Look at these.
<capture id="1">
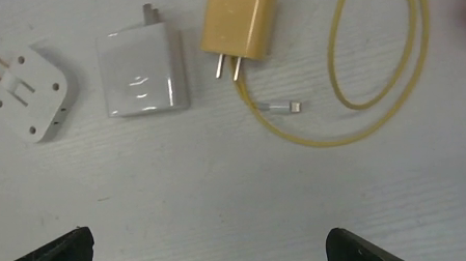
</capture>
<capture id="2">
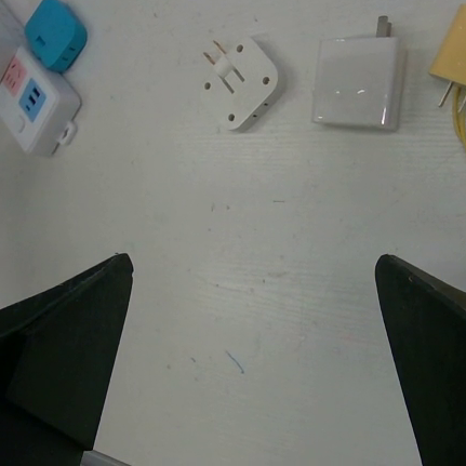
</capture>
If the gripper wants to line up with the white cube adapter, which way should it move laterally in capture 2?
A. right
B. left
A. right
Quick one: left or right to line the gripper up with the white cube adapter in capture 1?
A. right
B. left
B. left
